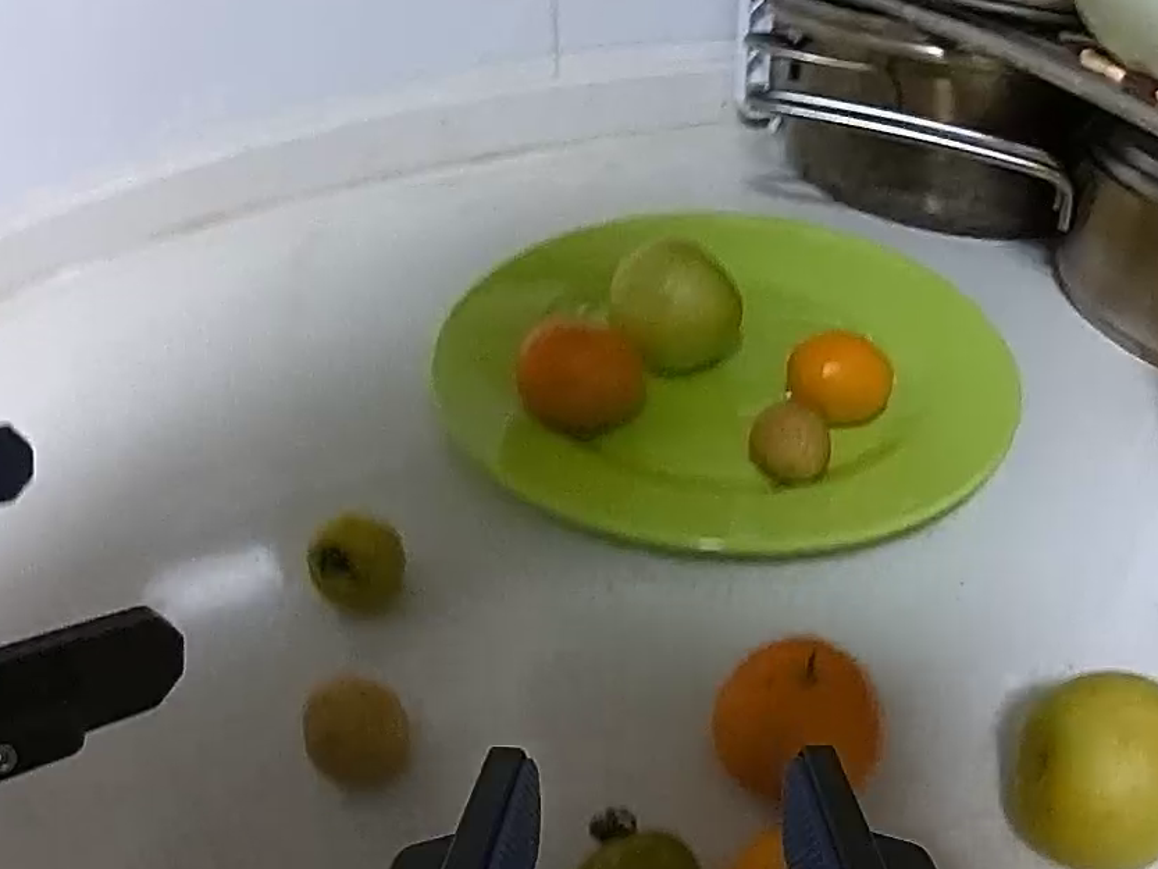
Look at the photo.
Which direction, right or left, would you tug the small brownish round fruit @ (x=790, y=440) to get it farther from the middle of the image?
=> right
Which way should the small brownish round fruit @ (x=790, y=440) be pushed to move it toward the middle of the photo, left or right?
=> left
